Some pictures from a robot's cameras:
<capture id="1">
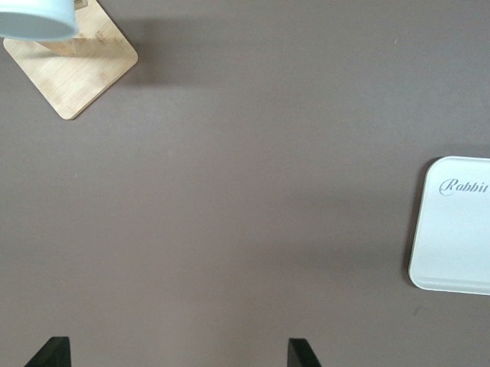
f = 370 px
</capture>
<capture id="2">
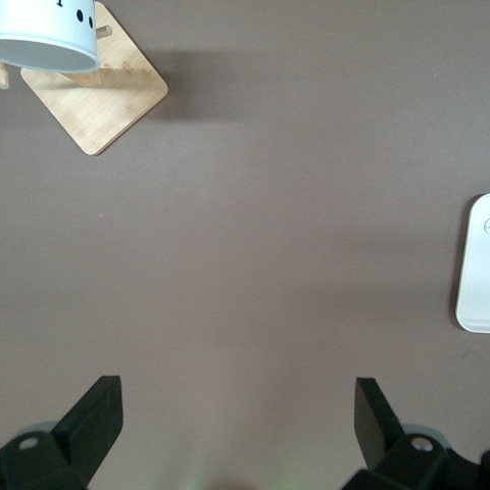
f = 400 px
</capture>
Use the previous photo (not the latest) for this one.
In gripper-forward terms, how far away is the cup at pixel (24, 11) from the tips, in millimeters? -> approximately 164 millimetres
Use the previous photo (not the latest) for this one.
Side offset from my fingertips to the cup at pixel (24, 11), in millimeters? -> left 141 millimetres
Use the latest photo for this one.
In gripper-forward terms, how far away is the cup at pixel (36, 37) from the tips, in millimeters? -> approximately 159 millimetres
